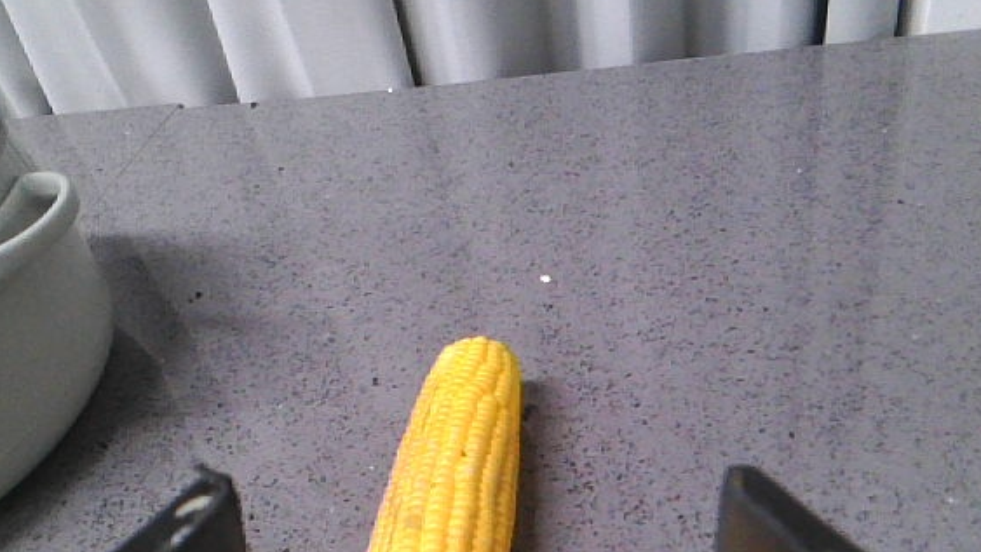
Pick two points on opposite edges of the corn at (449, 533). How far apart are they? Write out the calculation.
Real size ≈ 4.8 cm
Endpoints: (378, 512), (510, 551)
Apparent size = √((510 − 378)² + (551 − 512)²) = 138 px
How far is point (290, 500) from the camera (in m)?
0.369
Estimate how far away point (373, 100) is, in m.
0.659
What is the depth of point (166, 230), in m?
0.565
